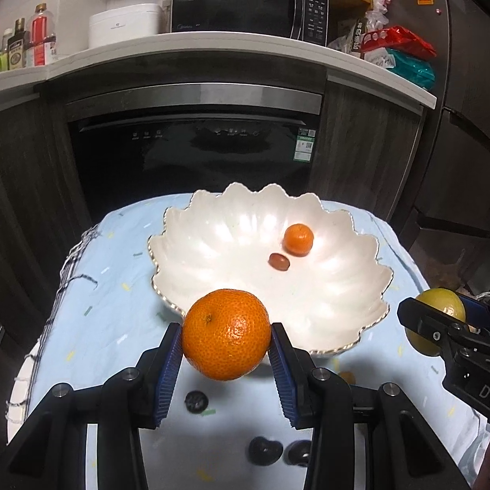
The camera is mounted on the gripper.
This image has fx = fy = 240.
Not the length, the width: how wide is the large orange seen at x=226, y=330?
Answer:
1.6 in
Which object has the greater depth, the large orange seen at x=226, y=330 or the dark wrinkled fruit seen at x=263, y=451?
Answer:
the dark wrinkled fruit
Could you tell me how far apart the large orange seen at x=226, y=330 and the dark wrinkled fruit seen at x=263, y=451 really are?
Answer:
5.2 in
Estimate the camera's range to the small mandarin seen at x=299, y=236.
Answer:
12.6 in
